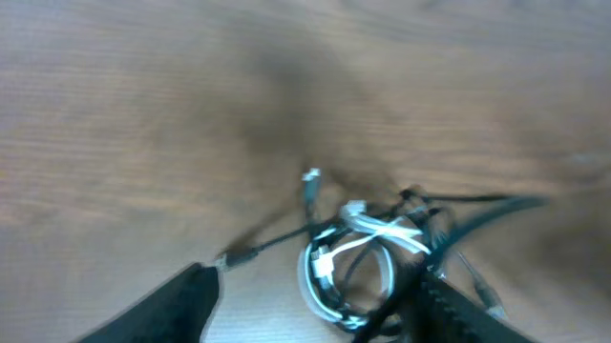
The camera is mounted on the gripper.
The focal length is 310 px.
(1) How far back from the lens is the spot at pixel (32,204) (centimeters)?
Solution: The camera is 25.8 centimeters from the spot at pixel (32,204).
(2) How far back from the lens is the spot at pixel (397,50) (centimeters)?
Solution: The camera is 36.4 centimeters from the spot at pixel (397,50).
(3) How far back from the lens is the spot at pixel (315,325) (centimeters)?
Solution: The camera is 27.3 centimeters from the spot at pixel (315,325).
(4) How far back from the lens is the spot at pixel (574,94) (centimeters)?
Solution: The camera is 39.5 centimeters from the spot at pixel (574,94).
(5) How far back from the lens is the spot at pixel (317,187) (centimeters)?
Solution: The camera is 30.5 centimeters from the spot at pixel (317,187).
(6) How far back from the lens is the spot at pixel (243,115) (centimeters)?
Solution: The camera is 31.0 centimeters from the spot at pixel (243,115).
